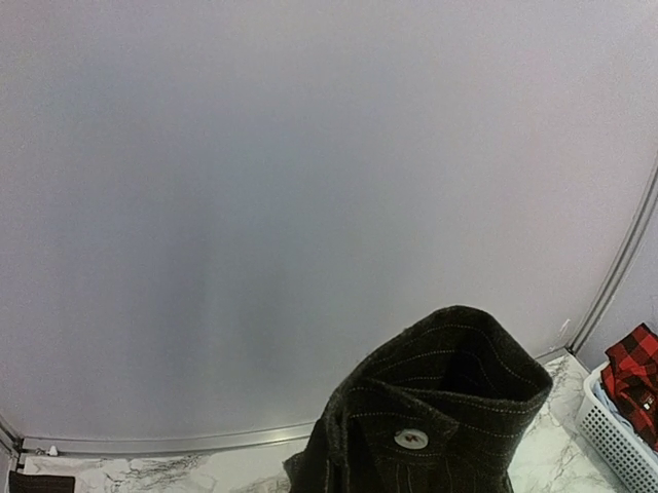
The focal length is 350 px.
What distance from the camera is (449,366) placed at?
10.6 centimetres

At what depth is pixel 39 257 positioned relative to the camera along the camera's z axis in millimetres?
250

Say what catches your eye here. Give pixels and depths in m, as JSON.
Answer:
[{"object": "buttoned cuff", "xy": [432, 411], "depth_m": 0.086}]

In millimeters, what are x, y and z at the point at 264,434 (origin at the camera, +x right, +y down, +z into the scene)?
(-108, 277, 472)

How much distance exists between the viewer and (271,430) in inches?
18.93

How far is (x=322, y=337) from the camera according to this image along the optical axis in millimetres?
410

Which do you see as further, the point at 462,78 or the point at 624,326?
the point at 624,326

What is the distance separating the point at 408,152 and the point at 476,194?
110 mm

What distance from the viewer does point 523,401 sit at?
82mm

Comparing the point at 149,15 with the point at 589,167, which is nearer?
the point at 149,15

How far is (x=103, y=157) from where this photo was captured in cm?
23.4

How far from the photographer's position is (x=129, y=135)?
0.233 metres

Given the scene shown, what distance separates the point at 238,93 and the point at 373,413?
0.247m

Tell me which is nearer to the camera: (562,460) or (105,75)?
(105,75)

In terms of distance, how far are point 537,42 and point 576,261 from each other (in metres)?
0.409

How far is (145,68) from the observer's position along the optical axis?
8.33 inches

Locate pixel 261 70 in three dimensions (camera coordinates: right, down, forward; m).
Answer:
(-0.058, -0.143, 0.242)

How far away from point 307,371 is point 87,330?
276 mm
